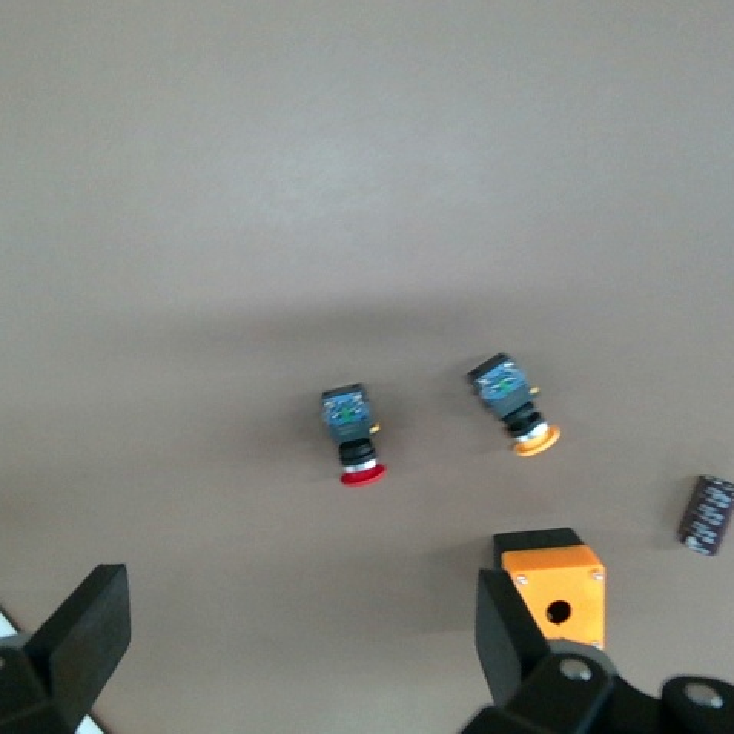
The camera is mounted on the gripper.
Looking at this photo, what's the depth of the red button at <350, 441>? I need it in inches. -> Approximately 18.8 in.
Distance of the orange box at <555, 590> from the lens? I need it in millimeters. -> Approximately 465 mm.
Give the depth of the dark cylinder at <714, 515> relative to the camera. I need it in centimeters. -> Approximately 49.1 cm.
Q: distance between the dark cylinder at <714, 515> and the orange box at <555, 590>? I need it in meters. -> Approximately 0.154 m.
